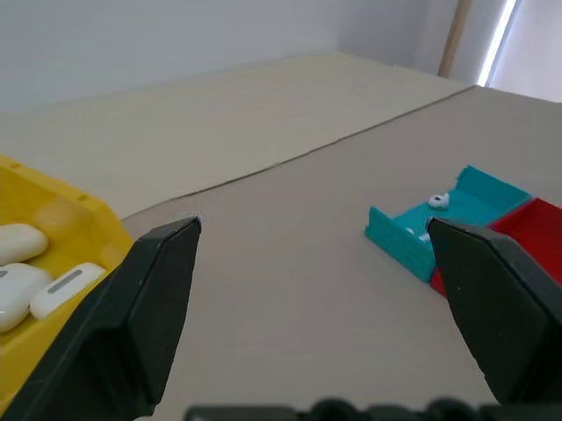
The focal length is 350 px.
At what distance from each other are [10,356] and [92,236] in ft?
0.266

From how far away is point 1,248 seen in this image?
9.78 inches

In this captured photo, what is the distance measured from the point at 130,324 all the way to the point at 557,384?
0.076m

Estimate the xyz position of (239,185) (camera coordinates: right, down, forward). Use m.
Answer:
(-0.045, -0.030, 0.376)

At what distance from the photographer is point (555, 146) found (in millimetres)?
472

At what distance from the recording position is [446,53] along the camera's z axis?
1.072 m

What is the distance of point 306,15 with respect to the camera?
2.601 feet

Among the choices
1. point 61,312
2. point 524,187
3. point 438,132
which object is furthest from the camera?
point 438,132

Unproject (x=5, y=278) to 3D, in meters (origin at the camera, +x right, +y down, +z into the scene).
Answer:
(-0.191, 0.045, 0.236)

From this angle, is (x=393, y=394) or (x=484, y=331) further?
(x=393, y=394)

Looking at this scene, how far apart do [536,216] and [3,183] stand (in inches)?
17.84

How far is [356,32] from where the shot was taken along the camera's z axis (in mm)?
911

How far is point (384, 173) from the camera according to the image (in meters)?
0.402

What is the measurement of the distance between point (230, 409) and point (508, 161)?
494mm

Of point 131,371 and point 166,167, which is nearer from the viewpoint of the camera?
point 131,371

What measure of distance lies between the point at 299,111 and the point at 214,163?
0.197 metres

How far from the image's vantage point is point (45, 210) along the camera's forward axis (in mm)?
244

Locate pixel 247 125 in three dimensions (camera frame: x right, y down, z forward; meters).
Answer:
(-0.049, -0.127, 0.499)

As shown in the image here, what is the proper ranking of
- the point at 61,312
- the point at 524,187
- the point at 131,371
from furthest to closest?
the point at 524,187 > the point at 61,312 > the point at 131,371

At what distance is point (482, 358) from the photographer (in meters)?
0.076

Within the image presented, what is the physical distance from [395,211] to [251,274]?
6.40 inches

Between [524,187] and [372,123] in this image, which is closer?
[524,187]

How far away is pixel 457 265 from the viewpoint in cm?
8.7
